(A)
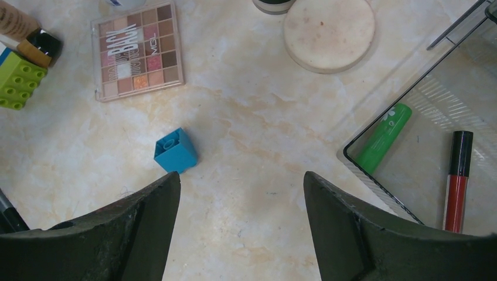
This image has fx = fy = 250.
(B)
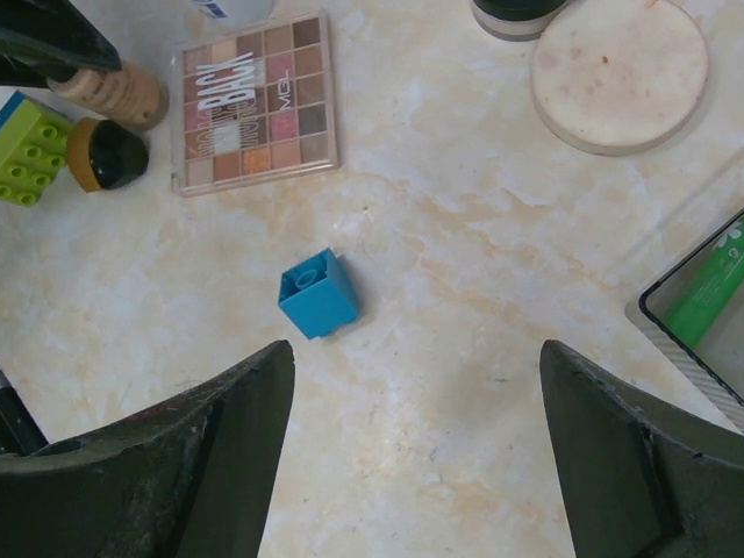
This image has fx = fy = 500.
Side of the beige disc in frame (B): right.
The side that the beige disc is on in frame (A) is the right.
